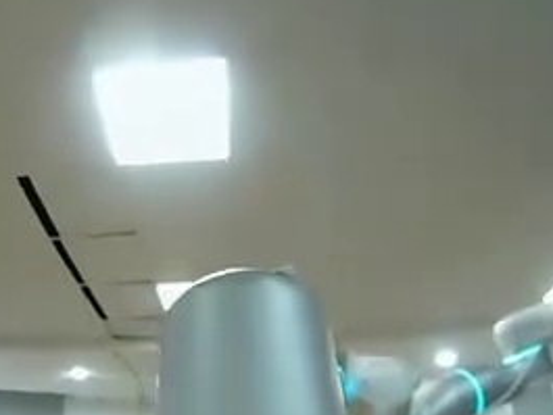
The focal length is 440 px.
The spot at <280, 71> is at a depth of 1.91 meters.
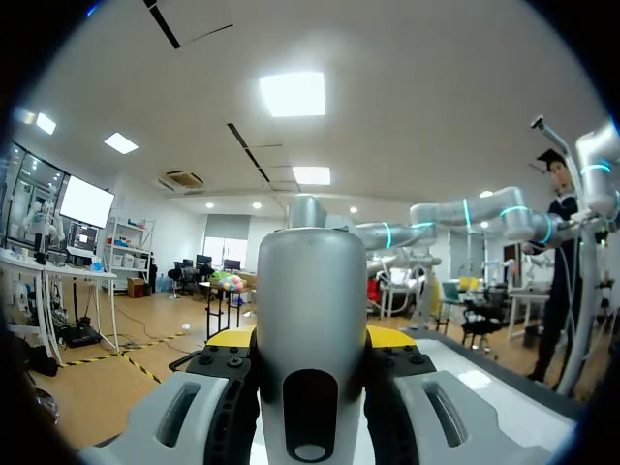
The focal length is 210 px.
The spot at <375, 319> is at a depth of 3.98 meters.
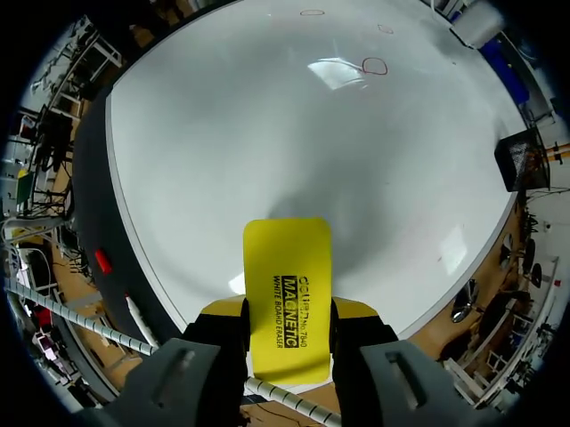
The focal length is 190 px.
The spot at <148, 120> is at a depth of 0.16 meters.
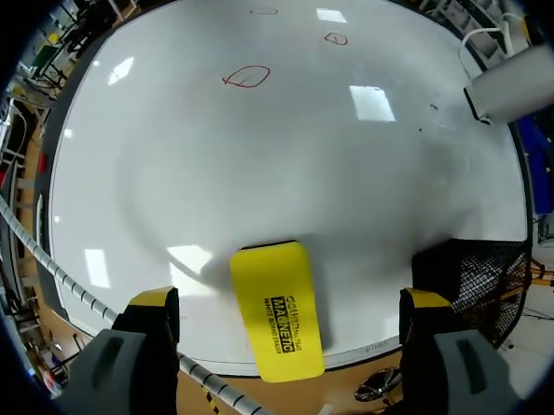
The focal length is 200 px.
The spot at <184, 325> is at a depth of 0.14 meters.
